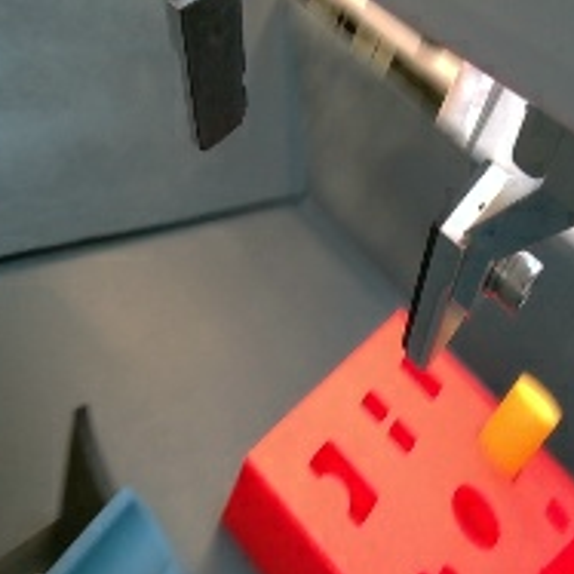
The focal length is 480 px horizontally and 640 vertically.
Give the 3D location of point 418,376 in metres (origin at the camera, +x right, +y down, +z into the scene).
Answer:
(0.112, 0.057, 0.405)

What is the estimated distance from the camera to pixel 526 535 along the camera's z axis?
0.330m

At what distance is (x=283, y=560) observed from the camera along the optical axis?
0.896 feet

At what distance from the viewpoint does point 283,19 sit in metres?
0.628

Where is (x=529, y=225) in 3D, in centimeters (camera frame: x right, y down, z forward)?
(4.9, -0.9, 9.6)

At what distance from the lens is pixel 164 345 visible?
37.2cm

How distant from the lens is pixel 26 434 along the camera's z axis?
0.282 meters

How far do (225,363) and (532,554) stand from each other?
0.246 metres

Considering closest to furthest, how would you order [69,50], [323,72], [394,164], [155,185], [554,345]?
[69,50] → [155,185] → [554,345] → [394,164] → [323,72]

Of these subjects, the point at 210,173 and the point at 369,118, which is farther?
the point at 369,118

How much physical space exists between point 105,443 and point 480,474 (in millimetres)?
266

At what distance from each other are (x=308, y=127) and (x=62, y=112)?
321 mm

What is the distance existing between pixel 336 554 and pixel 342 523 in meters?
0.017

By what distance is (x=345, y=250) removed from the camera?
59.2cm

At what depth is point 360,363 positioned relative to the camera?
37.5 cm

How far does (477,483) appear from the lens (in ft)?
1.127

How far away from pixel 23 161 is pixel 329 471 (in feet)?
0.944

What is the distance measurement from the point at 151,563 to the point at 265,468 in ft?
0.302

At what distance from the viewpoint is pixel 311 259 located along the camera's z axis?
0.546 meters

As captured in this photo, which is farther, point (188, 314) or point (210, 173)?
point (210, 173)

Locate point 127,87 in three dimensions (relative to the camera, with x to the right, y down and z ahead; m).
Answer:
(-0.146, -0.137, 0.444)

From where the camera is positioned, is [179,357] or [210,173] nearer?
[179,357]

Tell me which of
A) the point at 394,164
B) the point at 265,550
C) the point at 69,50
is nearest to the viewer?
the point at 265,550
